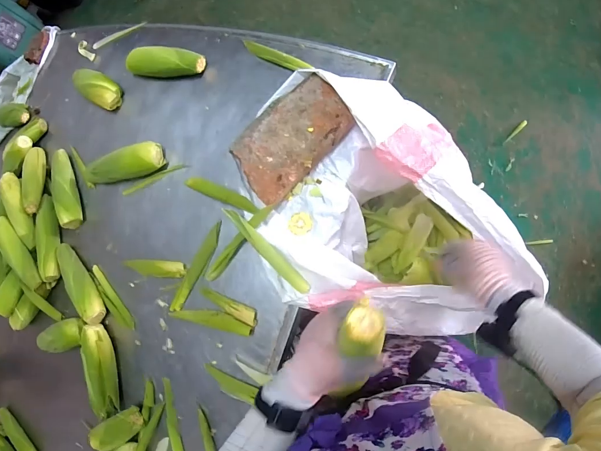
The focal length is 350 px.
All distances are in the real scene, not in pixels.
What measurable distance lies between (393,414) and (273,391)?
0.481ft

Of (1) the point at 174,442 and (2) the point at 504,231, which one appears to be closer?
(2) the point at 504,231

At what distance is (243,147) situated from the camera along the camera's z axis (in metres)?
0.573

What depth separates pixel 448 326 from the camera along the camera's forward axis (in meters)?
0.586

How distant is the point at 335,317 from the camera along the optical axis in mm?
390

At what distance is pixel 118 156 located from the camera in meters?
0.626

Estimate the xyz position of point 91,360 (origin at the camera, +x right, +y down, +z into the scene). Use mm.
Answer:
(-440, 254, 592)

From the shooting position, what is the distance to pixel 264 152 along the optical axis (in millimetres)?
563

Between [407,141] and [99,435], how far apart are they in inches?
32.85

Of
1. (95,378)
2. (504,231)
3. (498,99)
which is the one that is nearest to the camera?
(504,231)

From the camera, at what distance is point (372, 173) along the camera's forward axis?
671 millimetres

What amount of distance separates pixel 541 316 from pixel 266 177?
0.457 metres

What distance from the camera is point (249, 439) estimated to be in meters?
0.360

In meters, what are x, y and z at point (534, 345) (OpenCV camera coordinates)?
(0.302, 0.150, 0.363)

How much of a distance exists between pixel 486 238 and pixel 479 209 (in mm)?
57

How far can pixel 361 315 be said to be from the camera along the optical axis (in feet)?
1.190

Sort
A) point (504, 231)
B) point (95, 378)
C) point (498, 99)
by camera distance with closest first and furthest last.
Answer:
point (504, 231)
point (95, 378)
point (498, 99)

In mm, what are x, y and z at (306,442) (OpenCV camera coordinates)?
(0, 215, 304)

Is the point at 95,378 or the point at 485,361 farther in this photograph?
the point at 95,378

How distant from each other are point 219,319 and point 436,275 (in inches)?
20.73

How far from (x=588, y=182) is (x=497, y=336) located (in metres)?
1.190

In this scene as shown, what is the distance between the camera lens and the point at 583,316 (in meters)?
1.051
